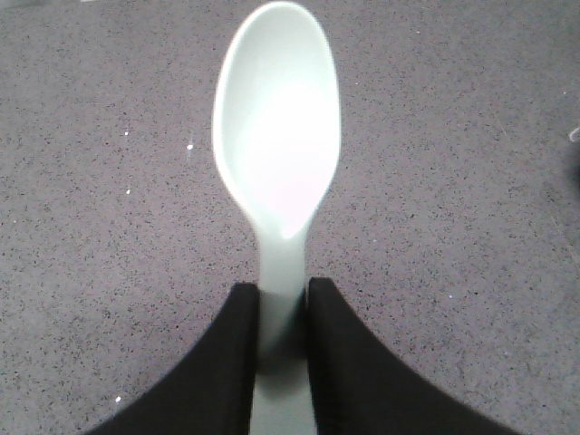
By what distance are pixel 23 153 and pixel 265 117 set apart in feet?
1.570

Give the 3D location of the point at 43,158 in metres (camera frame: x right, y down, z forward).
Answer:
(-0.257, -0.044, 0.491)

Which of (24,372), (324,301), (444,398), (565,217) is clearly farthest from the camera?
(565,217)

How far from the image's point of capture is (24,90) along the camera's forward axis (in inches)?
20.96

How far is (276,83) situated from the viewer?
104 millimetres

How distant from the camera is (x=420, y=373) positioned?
0.414m

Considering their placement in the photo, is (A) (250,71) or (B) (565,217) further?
(B) (565,217)

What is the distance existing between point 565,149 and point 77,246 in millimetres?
557

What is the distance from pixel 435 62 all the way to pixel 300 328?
564mm

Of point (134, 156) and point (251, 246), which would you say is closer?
point (251, 246)

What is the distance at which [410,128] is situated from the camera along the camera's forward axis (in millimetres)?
543

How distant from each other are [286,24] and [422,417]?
0.083 meters

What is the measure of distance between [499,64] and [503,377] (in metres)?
0.397

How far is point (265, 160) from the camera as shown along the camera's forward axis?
0.347 feet

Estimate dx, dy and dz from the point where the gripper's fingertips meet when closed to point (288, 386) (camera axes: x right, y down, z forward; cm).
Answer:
(0.2, 1.7, -0.7)

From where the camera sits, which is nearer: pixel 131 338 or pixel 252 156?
pixel 252 156

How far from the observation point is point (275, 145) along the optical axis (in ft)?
0.346

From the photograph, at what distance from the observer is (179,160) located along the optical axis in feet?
1.645

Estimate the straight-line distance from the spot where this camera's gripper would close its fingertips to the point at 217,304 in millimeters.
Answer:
323

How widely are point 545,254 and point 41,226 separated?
1.703ft

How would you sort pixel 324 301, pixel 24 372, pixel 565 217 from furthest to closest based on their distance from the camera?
pixel 565 217 → pixel 24 372 → pixel 324 301

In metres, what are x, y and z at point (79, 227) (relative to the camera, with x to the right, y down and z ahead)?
(-0.203, 0.030, 0.457)

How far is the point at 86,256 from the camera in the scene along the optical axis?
44.4 centimetres

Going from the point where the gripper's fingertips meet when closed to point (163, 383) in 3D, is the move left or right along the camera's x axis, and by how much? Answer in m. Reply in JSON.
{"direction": "left", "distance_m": 0.019}

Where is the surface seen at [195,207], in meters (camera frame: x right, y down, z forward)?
(-0.090, 0.009, 0.476)

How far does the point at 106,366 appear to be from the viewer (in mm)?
399

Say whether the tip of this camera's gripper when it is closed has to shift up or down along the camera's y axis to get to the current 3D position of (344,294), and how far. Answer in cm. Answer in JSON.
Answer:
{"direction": "down", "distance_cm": 6.5}
